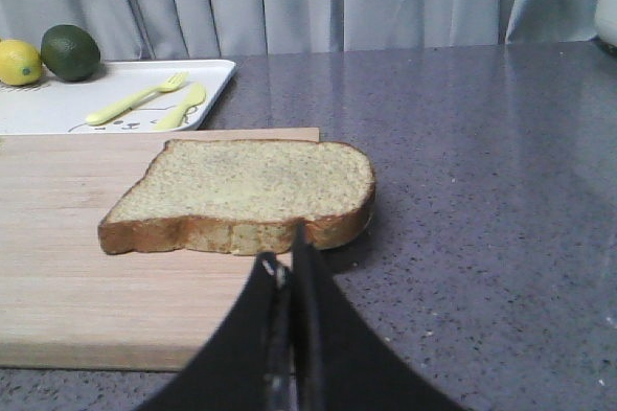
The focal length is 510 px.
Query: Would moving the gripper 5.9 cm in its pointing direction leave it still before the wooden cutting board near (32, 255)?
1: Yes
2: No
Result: 1: Yes
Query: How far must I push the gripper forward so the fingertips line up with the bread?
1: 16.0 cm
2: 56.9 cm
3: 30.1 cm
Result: 1: 16.0 cm
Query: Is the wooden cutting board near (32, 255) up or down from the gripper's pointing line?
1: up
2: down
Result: 2: down
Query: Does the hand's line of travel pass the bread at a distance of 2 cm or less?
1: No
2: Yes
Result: 1: No
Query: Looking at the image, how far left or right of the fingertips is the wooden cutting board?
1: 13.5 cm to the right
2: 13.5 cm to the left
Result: 2: 13.5 cm to the left
